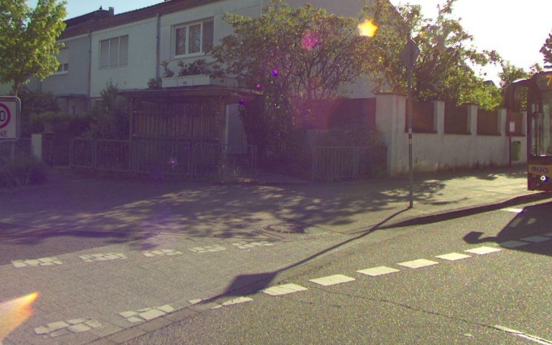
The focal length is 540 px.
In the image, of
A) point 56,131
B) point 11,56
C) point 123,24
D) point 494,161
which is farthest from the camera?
point 123,24

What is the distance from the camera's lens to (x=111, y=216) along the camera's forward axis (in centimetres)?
833

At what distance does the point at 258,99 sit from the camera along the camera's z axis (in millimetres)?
16456

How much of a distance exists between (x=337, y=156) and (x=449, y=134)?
15.2 feet

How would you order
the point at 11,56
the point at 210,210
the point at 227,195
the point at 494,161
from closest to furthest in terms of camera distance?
1. the point at 210,210
2. the point at 227,195
3. the point at 11,56
4. the point at 494,161

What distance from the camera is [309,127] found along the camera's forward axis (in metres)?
15.5

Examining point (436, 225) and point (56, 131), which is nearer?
point (436, 225)

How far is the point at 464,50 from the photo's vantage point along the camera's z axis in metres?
17.8

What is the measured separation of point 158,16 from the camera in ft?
72.6

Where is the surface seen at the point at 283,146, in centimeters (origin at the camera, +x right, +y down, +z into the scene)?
(19, -79, 1719)

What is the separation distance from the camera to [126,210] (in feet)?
29.2

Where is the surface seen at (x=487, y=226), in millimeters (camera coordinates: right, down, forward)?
(3399, 823, 9438)

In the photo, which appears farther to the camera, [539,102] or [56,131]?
[56,131]

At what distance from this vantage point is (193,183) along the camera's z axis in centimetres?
1273

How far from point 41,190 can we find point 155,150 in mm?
3379

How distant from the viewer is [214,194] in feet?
36.8

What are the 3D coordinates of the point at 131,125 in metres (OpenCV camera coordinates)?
(-3.84, -1.17, 13.89)

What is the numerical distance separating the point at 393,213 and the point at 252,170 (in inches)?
169

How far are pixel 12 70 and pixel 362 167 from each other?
368 inches

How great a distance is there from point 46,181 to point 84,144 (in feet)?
9.35

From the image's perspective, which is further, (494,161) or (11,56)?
(494,161)

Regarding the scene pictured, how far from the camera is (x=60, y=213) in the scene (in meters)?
8.55

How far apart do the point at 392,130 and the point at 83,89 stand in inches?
697
